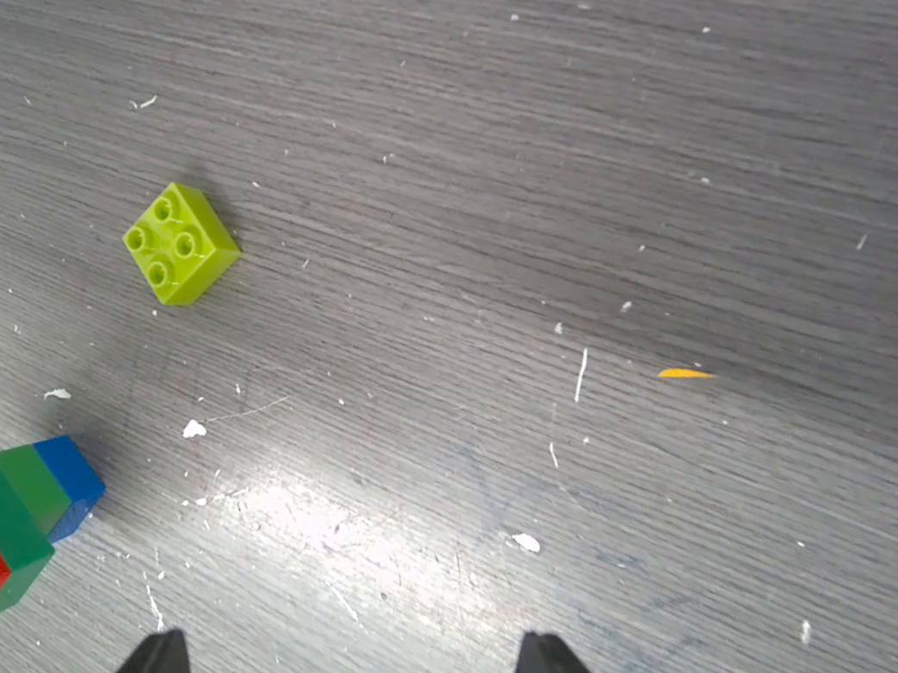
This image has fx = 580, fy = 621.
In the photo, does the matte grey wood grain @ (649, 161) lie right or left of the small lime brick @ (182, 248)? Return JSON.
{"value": "right"}
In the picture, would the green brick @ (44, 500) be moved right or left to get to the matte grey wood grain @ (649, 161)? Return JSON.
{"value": "right"}
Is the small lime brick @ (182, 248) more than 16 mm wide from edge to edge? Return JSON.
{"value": true}
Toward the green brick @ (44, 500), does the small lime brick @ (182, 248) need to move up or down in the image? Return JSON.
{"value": "down"}
